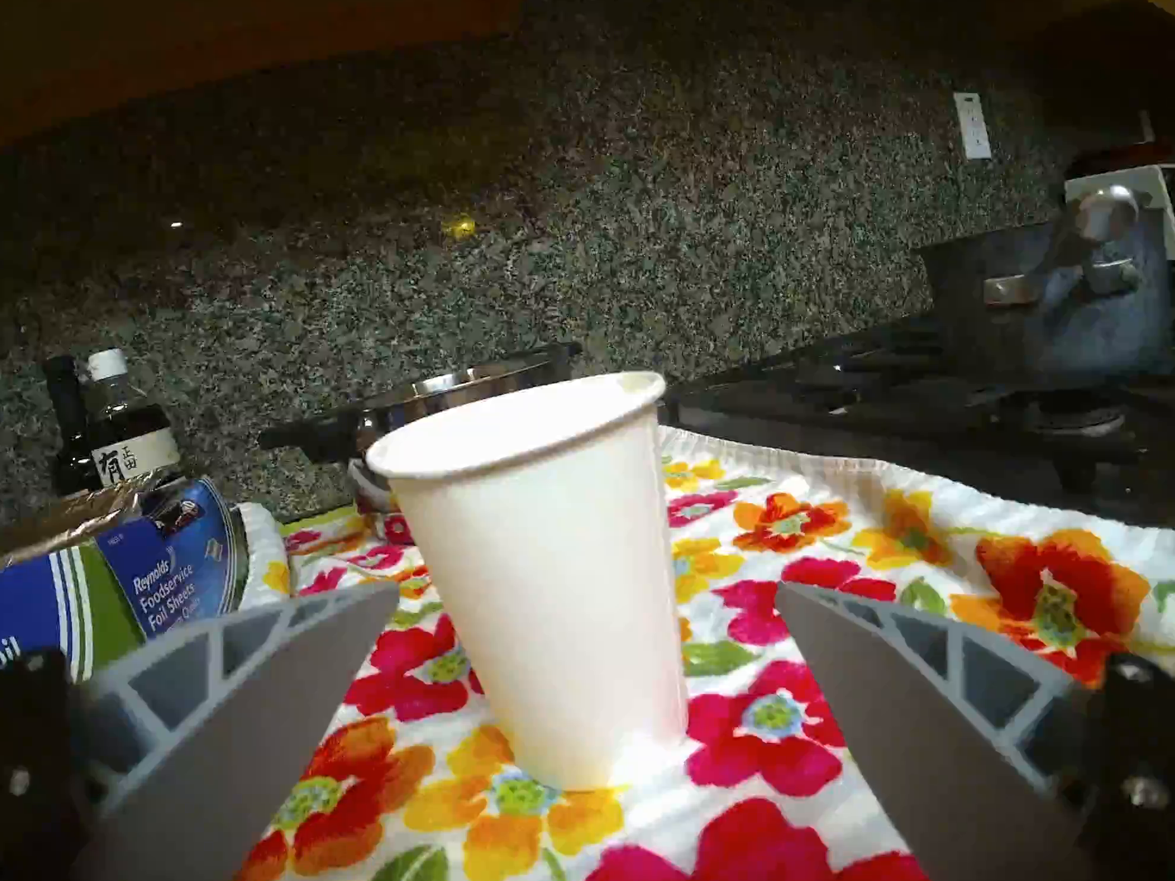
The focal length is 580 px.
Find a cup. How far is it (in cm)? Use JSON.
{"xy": [529, 495], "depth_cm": 12.9}
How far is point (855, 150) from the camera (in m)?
0.78
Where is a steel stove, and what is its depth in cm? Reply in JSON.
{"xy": [1123, 450], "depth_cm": 22.3}
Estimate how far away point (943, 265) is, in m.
0.35
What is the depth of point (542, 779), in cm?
16.6
